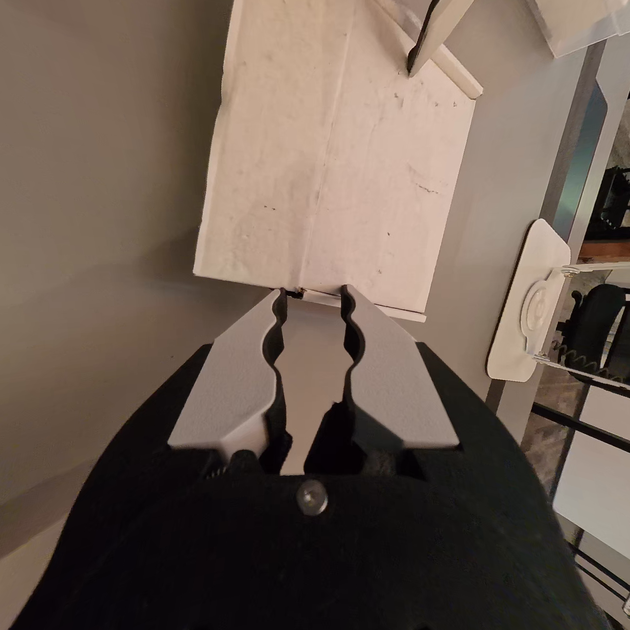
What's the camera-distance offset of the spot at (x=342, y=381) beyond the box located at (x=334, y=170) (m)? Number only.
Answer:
0.100
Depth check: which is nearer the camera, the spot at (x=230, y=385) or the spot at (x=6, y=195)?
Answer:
spot at (x=230, y=385)
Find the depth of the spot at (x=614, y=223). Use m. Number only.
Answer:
1.470
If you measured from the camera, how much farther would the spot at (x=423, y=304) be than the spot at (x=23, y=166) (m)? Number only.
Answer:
0.074
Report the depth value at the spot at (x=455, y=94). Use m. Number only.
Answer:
0.167
